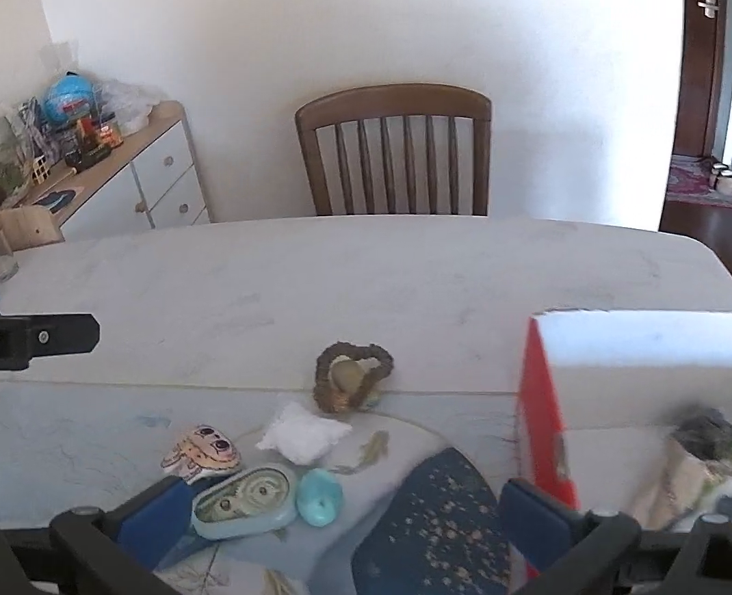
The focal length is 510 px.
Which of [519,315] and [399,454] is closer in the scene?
[399,454]

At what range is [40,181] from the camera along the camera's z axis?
0.98 m

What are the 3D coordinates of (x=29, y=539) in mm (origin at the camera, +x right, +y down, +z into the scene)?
(-62, 43, 71)

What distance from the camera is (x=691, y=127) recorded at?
8.264ft

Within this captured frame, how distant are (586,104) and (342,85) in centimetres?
61.0

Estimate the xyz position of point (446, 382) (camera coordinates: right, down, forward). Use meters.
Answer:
(0.067, 0.069, 0.413)

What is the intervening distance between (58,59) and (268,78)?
24.20 inches

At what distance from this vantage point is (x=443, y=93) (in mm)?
1095

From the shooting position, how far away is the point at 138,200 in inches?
41.05

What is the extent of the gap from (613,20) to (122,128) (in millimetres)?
1219

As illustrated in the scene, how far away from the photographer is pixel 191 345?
48.8cm

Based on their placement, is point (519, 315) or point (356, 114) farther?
point (356, 114)

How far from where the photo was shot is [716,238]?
197.9 cm

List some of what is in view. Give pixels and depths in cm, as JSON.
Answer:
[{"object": "grey-haired cloth doll", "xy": [694, 453], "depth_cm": 29.3}, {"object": "pale marble-look table", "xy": [359, 280], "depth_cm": 54.5}, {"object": "blue-and-white printed mat", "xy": [427, 513], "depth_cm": 31.7}]

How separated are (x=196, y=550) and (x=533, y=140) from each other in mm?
1217

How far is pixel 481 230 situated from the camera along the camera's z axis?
606 millimetres

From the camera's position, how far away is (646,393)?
0.33 meters

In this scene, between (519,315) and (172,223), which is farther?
(172,223)
